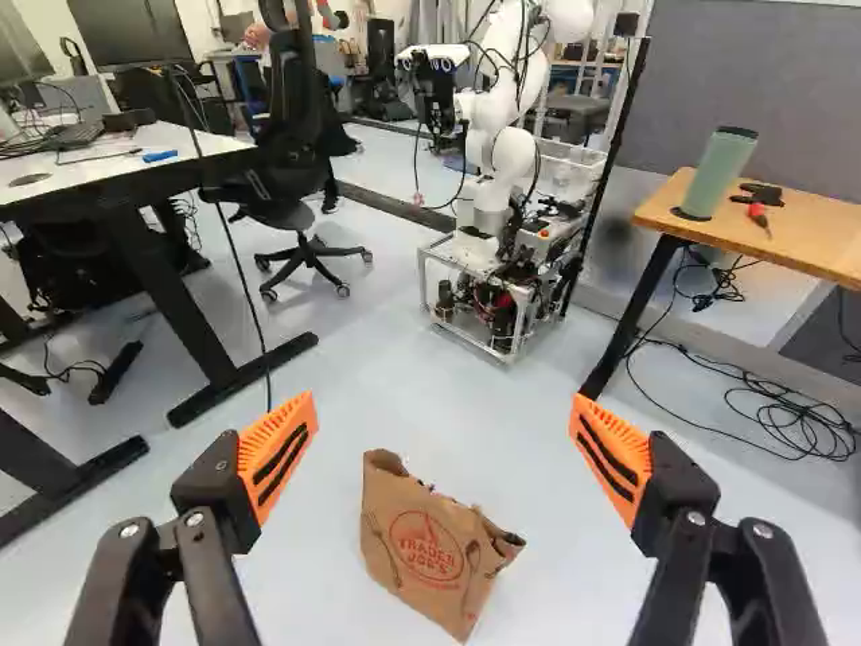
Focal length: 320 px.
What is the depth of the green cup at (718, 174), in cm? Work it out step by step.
True size ≈ 8.2 cm
Endpoints: (698, 164), (732, 182)
Size in pixels = √((732 − 698)² + (182 − 164)²) = 38 px
Distance from the camera = focal length × true size ÷ size in pixels = 320 × 8.2 ÷ 38 = 69.1 cm
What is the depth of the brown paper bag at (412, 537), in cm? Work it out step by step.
True size ≈ 33.1 cm
Endpoints: (360, 503), (491, 590)
Size in pixels = √((491 − 360)² + (590 − 503)²) = 157 px
Distance from the camera = focal length × true size ÷ size in pixels = 320 × 33.1 ÷ 157 = 67.5 cm
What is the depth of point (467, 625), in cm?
69.5
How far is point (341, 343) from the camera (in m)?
1.457
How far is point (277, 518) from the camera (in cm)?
90.7
